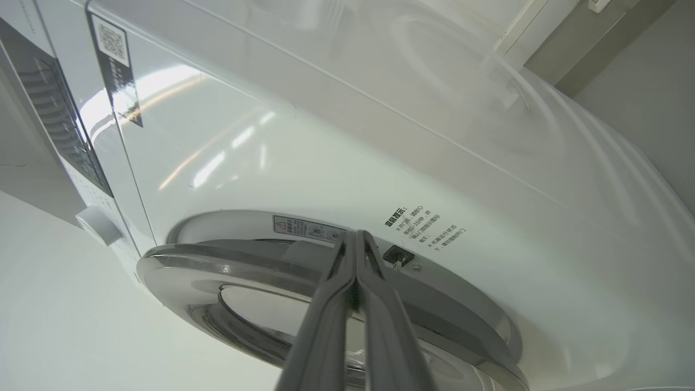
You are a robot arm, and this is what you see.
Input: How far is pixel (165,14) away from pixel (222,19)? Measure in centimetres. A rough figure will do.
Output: Roughly 3 centimetres in a straight line.
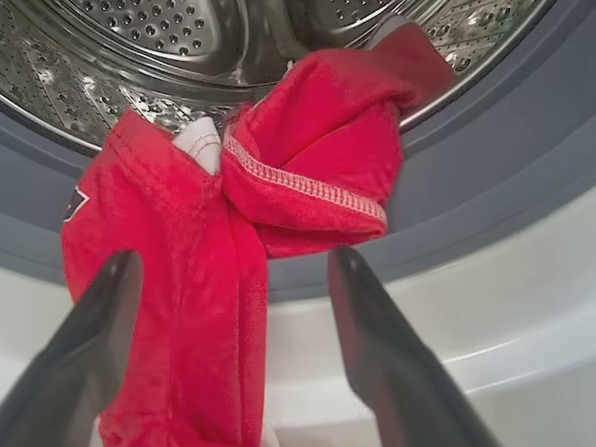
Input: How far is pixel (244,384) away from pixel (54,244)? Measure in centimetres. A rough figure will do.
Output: Roughly 10 centimetres in a straight line.
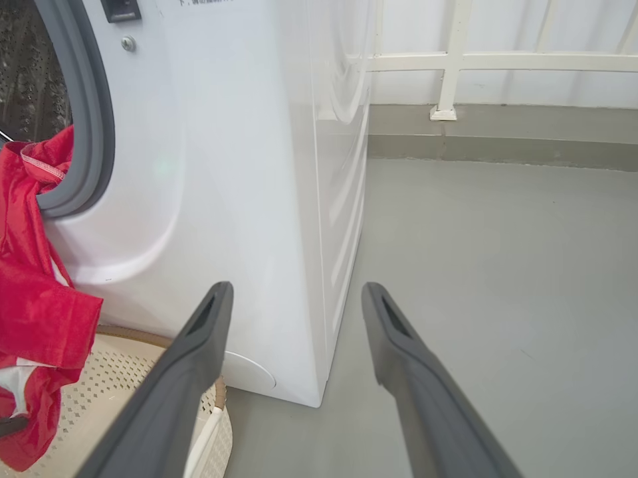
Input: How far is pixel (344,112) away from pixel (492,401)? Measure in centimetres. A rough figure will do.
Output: Roughly 42 centimetres in a straight line.
